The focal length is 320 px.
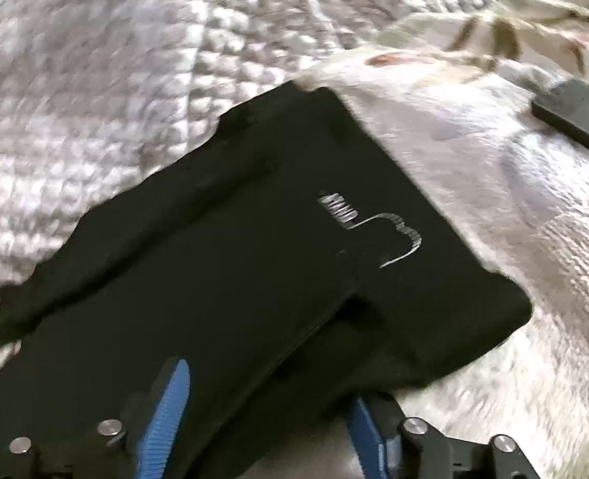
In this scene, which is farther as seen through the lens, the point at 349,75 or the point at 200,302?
the point at 349,75

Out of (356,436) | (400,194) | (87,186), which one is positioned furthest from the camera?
(87,186)

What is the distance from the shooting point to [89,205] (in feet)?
1.34

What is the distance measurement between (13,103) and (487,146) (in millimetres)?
575

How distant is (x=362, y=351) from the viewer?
110 mm

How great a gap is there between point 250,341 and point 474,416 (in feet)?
0.32

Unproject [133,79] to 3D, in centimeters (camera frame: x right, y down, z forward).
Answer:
(-20.2, -22.0, 34.7)

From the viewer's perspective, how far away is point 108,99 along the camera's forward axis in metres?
0.36

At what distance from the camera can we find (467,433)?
85 millimetres

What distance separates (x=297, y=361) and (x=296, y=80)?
33.8cm

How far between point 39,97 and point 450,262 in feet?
1.74

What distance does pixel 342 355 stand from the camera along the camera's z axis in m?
0.11

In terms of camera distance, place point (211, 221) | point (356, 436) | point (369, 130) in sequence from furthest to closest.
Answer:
1. point (369, 130)
2. point (211, 221)
3. point (356, 436)

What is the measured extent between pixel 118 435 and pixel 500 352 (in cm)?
13.1

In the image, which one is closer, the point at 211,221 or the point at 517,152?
the point at 517,152

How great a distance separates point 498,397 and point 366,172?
5.80 inches

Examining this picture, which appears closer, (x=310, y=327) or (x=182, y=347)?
(x=310, y=327)

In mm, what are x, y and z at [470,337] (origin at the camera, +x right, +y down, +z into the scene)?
(63, 32, 97)

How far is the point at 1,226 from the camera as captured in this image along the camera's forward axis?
1.208ft

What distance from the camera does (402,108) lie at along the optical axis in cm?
23.0

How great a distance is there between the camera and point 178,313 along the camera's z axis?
6.51 inches

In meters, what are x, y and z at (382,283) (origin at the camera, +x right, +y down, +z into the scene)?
(0.037, 0.017, 0.129)

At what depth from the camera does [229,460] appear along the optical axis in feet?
0.32
